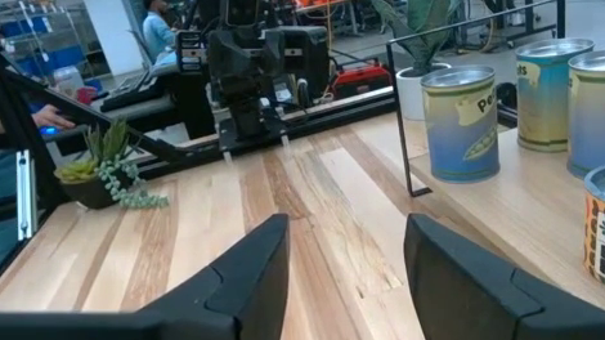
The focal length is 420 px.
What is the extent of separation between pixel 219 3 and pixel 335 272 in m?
0.433

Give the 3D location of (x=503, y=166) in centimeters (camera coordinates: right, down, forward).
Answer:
(20.4, -0.3, 41.1)

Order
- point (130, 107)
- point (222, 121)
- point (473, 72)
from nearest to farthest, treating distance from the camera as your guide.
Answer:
point (473, 72), point (222, 121), point (130, 107)

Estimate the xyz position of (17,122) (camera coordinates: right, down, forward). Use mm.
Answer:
(-468, -77, 678)

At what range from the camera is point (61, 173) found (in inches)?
25.48

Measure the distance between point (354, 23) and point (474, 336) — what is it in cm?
424.6

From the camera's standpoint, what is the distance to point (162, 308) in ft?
0.197

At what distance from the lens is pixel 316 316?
1.147 feet

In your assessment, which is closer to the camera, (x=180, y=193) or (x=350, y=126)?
(x=180, y=193)

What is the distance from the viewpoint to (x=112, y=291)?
45.3 centimetres

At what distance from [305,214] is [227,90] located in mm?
300

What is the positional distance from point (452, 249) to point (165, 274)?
1.421ft

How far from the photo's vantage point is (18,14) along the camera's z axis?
3.520 m

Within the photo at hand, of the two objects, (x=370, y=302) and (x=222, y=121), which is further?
(x=222, y=121)

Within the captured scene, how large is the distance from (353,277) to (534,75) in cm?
26.3

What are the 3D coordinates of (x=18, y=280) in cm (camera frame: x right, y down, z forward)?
(-35.6, 13.8, 52.3)

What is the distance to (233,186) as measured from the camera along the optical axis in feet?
2.114

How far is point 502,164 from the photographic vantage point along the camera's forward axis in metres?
0.417

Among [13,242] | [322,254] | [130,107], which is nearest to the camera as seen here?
[322,254]

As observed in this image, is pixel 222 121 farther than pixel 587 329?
Yes

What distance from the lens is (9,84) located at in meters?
0.663

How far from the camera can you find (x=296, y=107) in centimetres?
87.9

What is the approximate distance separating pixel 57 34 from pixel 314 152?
3854 mm
